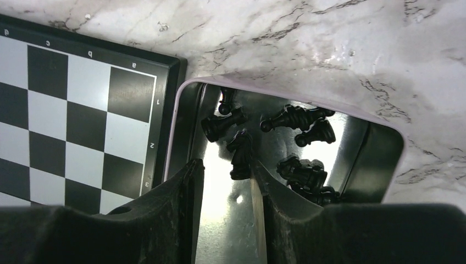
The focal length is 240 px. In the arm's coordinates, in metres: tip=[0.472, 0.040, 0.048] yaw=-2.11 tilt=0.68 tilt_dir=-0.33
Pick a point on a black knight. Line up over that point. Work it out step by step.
Black knight: pixel (240, 157)
Where the gripper would land: (230, 155)
Error right in the image: about 0.007 m
Error up in the image: about 0.000 m
Image right, in the arm's axes = (cos(yaw), sin(yaw)) = (cos(-2.11), sin(-2.11)) = (-0.513, -0.858)
Image up, in the arm's axes = (-sin(yaw), cos(yaw)) = (0.858, -0.513)
Move = error right * image right + error up * image up = 0.007 * (-0.513, -0.858) + 0.000 * (0.858, -0.513) = (-0.004, -0.006) m
Goal = tip + move = (0.472, 0.040) + (-0.004, -0.006) = (0.468, 0.034) m
Length of the move = sqrt((-0.004)^2 + (-0.006)^2) = 0.007 m
Lined up already (within 0.02 m)? 0.007 < 0.02, so yes
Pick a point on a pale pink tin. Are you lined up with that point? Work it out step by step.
Pale pink tin: pixel (285, 93)
Where the gripper would land: (230, 155)
Error right in the image: about 0.035 m
Error up in the image: about 0.042 m
Image right, in the arm's axes = (cos(yaw), sin(yaw)) = (cos(-2.11), sin(-2.11)) = (-0.513, -0.858)
Image up, in the arm's axes = (-sin(yaw), cos(yaw)) = (0.858, -0.513)
Move = error right * image right + error up * image up = 0.035 * (-0.513, -0.858) + 0.042 * (0.858, -0.513) = (0.018, -0.052) m
Goal = tip + move = (0.472, 0.040) + (0.018, -0.052) = (0.490, -0.012) m
Length of the move = sqrt(0.018^2 + (-0.052)^2) = 0.055 m
Lined up (within 0.02 m)? 0.055 >= 0.02, so no
